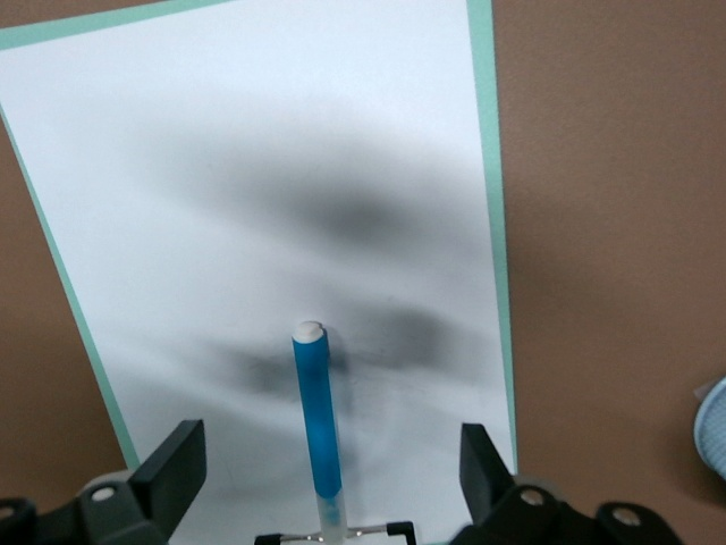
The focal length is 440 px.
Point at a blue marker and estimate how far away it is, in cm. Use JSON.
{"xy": [311, 349], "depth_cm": 21.4}
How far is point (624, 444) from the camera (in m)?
0.243
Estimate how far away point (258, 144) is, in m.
0.200
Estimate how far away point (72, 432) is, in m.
0.247
